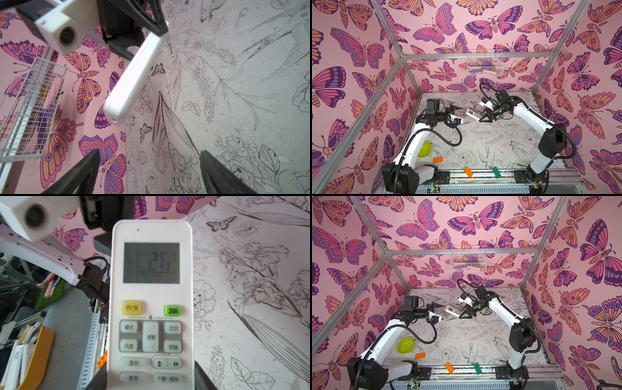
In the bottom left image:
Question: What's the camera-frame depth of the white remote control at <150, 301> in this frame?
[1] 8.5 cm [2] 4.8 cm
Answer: 1

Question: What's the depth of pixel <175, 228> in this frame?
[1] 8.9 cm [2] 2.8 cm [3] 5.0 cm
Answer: 1

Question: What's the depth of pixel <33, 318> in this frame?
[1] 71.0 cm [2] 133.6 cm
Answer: 1

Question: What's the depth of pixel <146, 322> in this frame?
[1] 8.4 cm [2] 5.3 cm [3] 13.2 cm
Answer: 1

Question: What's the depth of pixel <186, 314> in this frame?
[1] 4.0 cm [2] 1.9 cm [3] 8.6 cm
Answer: 3

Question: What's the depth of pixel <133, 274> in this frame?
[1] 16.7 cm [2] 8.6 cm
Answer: 2

